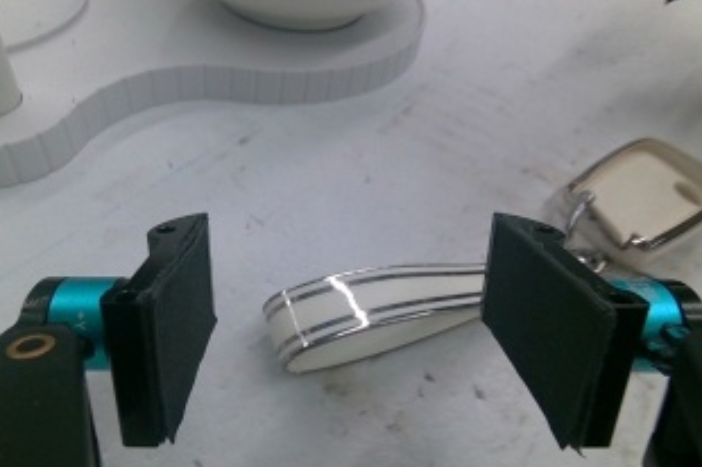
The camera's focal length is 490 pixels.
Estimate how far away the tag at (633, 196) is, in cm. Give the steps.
Actual size: about 4.1 cm
Edges: (601, 161), (676, 243)
Size in pixels = sqrt((676 - 601)^2 + (243 - 161)^2) = 111 px
Distance from the camera = focal length * actual size / size in pixels = 490 * 4.1 / 111 = 18.1 cm
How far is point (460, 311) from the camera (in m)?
0.140
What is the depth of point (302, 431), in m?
0.120
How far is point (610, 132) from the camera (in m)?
0.226
